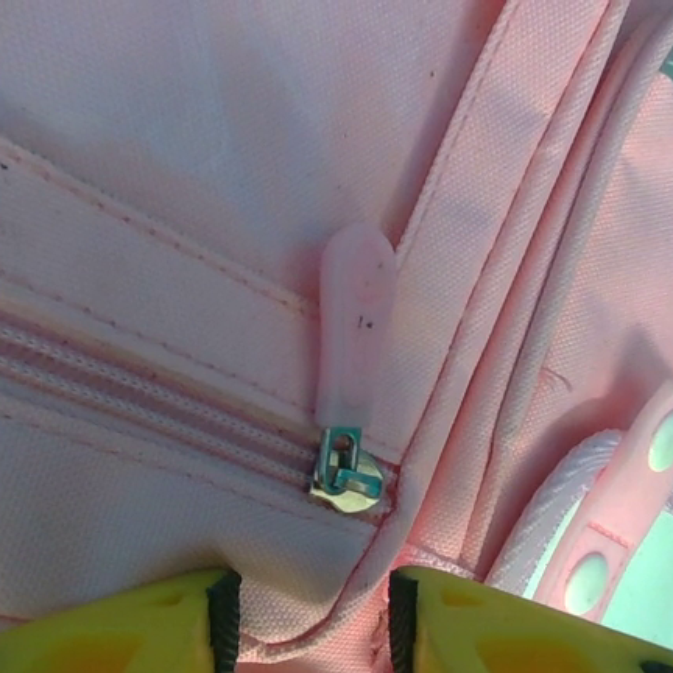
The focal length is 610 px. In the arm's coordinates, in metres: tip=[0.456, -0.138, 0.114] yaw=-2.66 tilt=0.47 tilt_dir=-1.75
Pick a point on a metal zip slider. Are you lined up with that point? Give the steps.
Metal zip slider: pixel (346, 472)
Spot straight below the gripper: (299, 582)
Error right in the image ≈ 0.009 m
Error up in the image ≈ 0.017 m
Image right, in the arm's axes = (cos(yaw), sin(yaw)) = (cos(-2.66), sin(-2.66)) = (-0.886, -0.463)
Image up, in the arm's axes = (-sin(yaw), cos(yaw)) = (0.463, -0.886)
Move = error right × image right + error up × image up = 0.009 × (-0.886, -0.463) + 0.017 × (0.463, -0.886) = (0.000, -0.019) m
Target = tip + move = (0.456, -0.138) + (0.000, -0.019) = (0.456, -0.157) m
Distance to move = √(0.000² + (-0.019)²) = 0.019 m
Lined up (within 0.02 m)? 0.019 < 0.02, so yes
